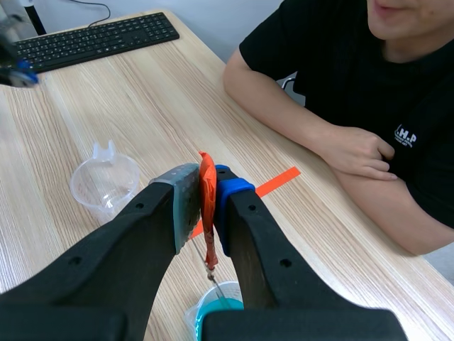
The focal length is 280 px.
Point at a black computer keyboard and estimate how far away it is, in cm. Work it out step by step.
Location: (50, 52)
Endpoints: (23, 58), (172, 26)
Size in the image = √((172 − 23)² + (58 − 26)²) = 152 px
True size ≈ 36.8 cm
Depth = focal length × true size ÷ size in the image = 280 × 36.8 ÷ 152 = 67.8 cm
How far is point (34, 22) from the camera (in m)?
0.730
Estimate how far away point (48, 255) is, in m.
0.415
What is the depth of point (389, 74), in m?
0.437
